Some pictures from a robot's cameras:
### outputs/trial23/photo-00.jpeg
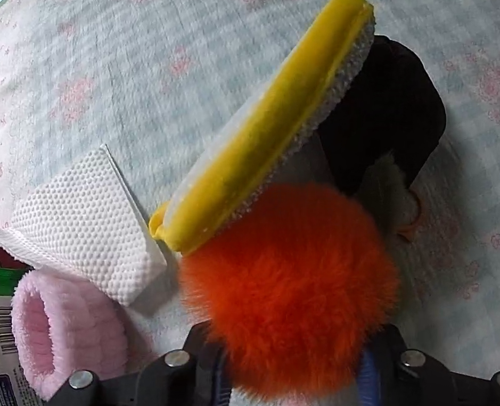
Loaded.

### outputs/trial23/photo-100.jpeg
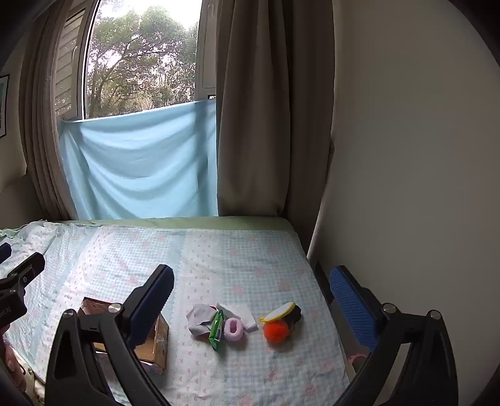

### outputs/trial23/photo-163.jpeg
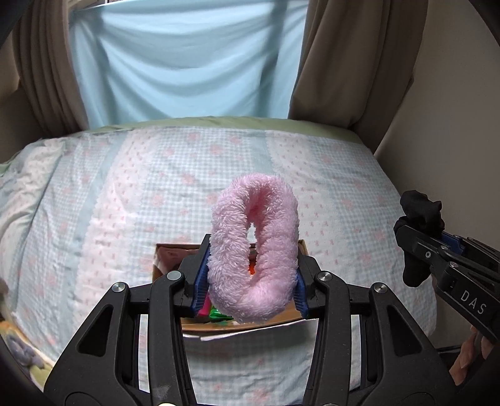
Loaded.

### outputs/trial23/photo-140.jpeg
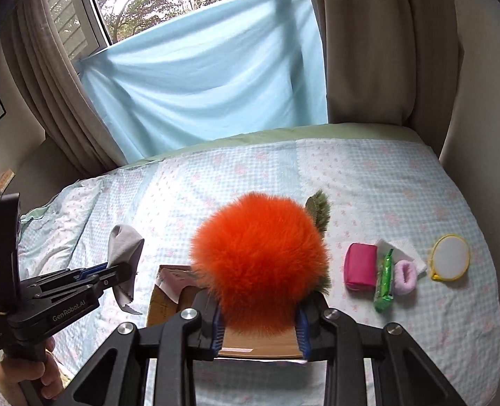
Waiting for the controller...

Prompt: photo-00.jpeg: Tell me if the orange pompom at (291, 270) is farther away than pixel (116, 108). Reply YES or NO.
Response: NO

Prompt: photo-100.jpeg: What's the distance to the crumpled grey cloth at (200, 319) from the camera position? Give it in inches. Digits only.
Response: 20.2

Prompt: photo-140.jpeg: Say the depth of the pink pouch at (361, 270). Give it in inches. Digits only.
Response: 14.9

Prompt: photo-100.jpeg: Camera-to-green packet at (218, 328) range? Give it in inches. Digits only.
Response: 18.7

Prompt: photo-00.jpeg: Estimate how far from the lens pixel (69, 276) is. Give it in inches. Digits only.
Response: 6.1

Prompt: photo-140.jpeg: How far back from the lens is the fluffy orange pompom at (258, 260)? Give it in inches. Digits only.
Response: 3.3

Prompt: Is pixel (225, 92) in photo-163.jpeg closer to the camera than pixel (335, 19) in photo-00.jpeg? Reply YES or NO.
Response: NO

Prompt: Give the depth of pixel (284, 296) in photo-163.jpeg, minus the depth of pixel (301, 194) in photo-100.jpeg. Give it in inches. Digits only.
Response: -36.3

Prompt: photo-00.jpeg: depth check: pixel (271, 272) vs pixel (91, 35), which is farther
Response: pixel (91, 35)

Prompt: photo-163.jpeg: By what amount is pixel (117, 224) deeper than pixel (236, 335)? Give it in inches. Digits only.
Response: 4.9

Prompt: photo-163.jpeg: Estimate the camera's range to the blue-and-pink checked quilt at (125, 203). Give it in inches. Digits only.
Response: 19.9

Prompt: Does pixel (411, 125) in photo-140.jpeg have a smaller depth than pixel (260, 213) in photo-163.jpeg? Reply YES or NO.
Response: NO

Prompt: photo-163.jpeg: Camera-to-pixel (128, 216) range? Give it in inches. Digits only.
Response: 19.0

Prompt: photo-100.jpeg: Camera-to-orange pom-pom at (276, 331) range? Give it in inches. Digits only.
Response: 18.5

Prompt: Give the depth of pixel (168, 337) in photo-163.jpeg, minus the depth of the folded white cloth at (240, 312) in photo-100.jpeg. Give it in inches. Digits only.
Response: -21.2

